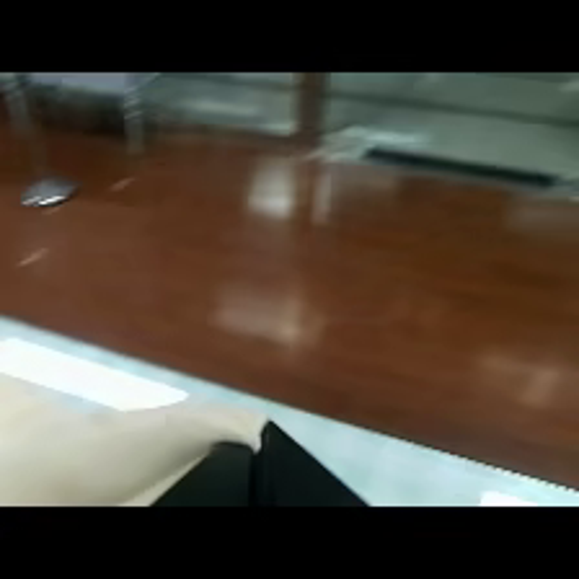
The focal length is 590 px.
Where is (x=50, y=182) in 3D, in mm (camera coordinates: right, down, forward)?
(-477, -332, 1408)

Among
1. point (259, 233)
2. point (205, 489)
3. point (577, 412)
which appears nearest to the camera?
point (205, 489)

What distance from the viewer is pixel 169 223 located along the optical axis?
1256mm

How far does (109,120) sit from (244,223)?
635mm

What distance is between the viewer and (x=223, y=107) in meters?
1.62

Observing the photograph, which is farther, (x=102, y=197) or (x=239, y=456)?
(x=102, y=197)

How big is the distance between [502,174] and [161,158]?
0.81 metres

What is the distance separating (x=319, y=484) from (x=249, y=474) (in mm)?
27

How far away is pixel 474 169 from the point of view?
137.4 centimetres

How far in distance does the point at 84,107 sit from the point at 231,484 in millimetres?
1721

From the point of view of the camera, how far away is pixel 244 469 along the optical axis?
15.4 cm

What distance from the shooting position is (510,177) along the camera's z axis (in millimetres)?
1348

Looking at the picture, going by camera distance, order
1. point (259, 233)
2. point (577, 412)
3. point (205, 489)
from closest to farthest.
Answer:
point (205, 489)
point (577, 412)
point (259, 233)

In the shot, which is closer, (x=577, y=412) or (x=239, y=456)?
(x=239, y=456)

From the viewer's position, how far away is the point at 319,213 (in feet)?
4.16

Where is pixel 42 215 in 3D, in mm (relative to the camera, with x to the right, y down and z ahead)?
(-459, -233, 1303)

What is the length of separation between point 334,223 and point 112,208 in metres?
0.49

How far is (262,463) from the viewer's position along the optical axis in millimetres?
174

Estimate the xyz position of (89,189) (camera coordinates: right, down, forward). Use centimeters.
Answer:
(-37.7, -30.7, 137.8)

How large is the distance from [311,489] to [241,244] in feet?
3.50

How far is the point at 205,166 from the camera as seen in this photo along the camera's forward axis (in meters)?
1.44

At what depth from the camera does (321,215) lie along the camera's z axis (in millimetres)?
1260
